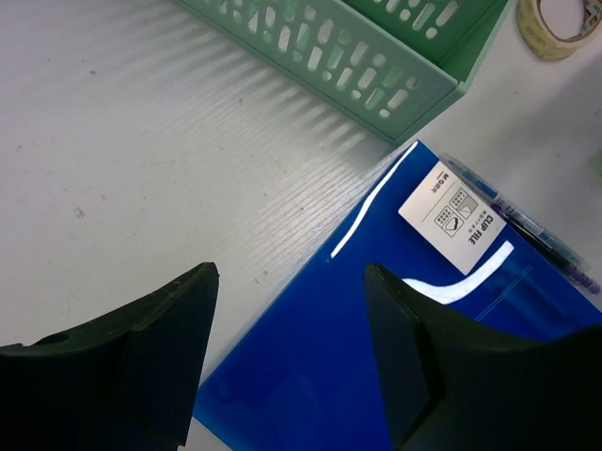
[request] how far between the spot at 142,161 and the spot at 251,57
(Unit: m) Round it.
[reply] They're about 0.11 m apart.
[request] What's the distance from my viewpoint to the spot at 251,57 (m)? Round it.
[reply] 0.27 m.
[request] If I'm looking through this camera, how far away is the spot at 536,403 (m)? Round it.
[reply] It's 0.05 m away.
